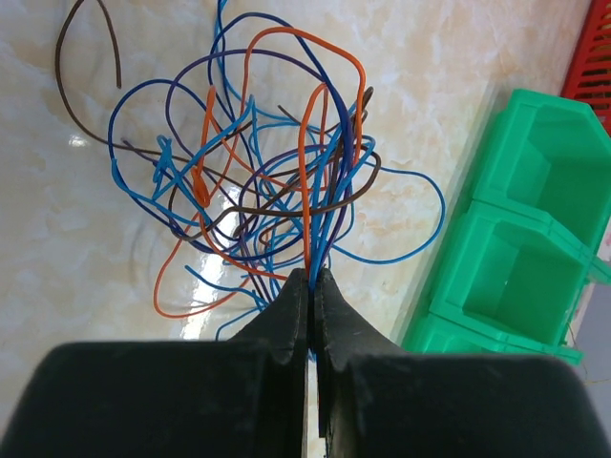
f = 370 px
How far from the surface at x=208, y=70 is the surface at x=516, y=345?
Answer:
As the crow flies, the surface at x=516, y=345 to the surface at x=208, y=70 is 37.6 cm.
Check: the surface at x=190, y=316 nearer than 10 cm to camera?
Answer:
no
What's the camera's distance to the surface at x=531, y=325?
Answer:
Along the camera's viewing axis, the surface at x=531, y=325 is 44.6 cm out.
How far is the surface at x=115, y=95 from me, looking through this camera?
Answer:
From the lens, the surface at x=115, y=95 is about 19.8 cm away.
